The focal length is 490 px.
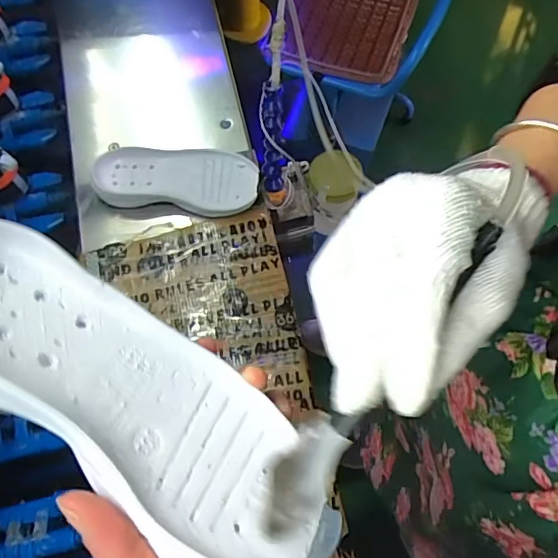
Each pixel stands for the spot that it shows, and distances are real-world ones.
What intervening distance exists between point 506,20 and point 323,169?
1.478 meters

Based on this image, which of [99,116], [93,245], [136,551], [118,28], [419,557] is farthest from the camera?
[118,28]

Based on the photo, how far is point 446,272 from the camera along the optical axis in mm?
198

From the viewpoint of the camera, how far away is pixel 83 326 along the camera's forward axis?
229 mm

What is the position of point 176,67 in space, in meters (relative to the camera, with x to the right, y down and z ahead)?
(-0.345, -0.708, 1.643)

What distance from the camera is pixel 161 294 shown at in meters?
0.591

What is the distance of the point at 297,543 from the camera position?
0.711ft

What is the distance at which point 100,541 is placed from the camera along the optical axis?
0.190 m

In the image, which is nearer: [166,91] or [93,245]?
[93,245]

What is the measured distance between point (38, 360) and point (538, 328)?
0.298 metres

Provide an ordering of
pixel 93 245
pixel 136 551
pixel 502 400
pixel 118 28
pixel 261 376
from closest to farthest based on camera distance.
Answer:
pixel 136 551 → pixel 261 376 → pixel 502 400 → pixel 93 245 → pixel 118 28

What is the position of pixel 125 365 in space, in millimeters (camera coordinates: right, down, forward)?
(-72, 41, 231)

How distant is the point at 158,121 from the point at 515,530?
5.509 ft

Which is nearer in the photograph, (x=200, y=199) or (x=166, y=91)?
(x=200, y=199)

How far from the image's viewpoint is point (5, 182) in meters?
0.630

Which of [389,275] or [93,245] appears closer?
[389,275]

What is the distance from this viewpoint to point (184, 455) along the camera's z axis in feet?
0.746

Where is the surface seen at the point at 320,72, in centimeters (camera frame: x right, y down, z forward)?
(8.8, -43.5, 103.2)

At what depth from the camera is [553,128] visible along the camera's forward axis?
0.936 feet

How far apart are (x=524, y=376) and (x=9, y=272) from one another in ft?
1.010

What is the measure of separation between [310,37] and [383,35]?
0.161 meters

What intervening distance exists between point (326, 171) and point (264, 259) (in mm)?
159

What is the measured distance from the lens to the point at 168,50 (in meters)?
1.596
